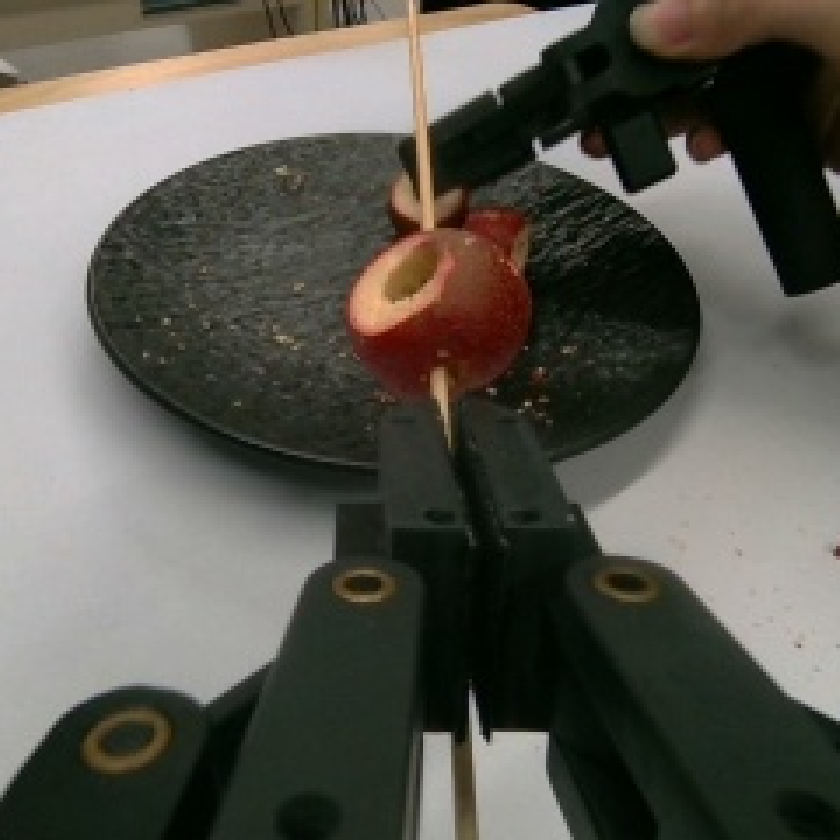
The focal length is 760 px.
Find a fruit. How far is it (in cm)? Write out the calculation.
Pixel: (442, 299)
Opposite edges: (378, 378), (501, 254)
Span in the image = sqrt((501 - 378)^2 + (378 - 254)^2) = 175 px
Real span: about 3.5 cm
Depth = focal length * real span / span in the image = 760 * 3.5 / 175 = 15.2 cm
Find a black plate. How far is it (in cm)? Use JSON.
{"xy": [236, 253], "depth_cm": 28.2}
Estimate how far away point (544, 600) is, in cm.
7.8
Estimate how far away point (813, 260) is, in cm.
24.6
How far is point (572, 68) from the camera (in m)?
0.235
